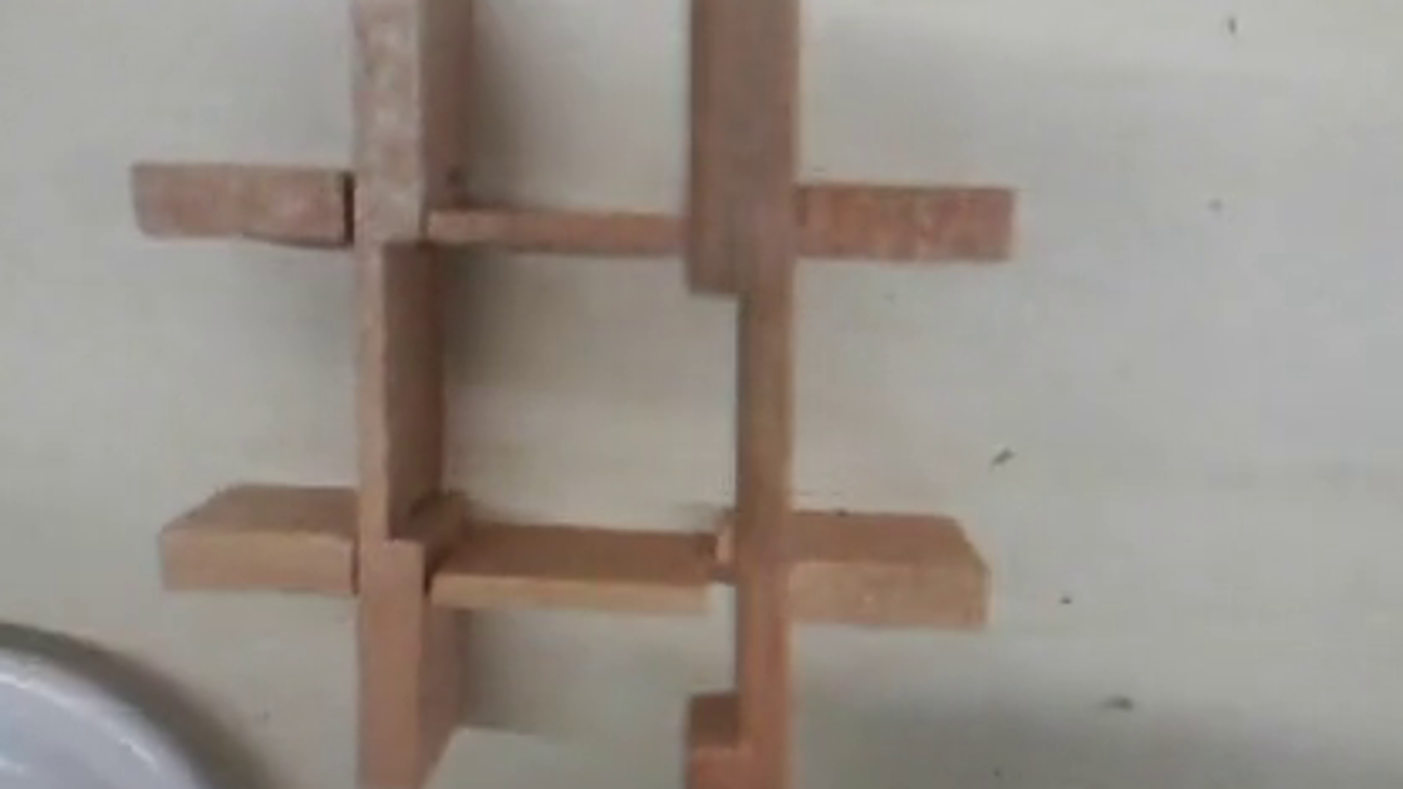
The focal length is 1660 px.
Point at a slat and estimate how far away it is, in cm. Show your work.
Position in the image: (264, 537)
Opposite edges: (163, 534), (352, 543)
Apparent span = sqrt((352 - 163)^2 + (543 - 534)^2) = 189 px
Physical span: about 1.7 cm
Distance from the camera = focal length * physical span / apparent span = 1660 * 1.7 / 189 = 14.9 cm
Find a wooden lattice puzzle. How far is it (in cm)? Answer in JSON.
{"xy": [399, 541], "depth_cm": 14.9}
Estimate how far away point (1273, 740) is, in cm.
17.5
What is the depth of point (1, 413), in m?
0.172
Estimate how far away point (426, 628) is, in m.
0.153
